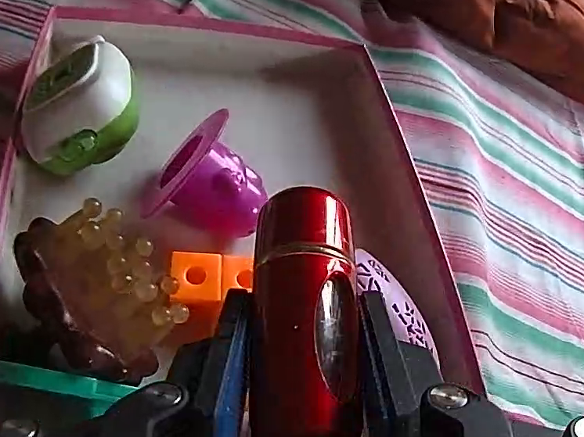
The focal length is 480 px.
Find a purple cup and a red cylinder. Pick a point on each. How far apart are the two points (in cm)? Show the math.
Purple cup: at (216, 193), depth ≈ 18.6 cm
Red cylinder: at (303, 342), depth ≈ 9.8 cm
Offset across the image ≈ 4.4 cm
Depth offset = 18.6 - 9.8 = 8.8 cm
Distance = √(offset across the image² + depth offset²) = √(4.4² + 8.8²) = 9.8 cm
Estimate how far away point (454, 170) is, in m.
0.284
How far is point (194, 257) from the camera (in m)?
0.179
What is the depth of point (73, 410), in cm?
12.3
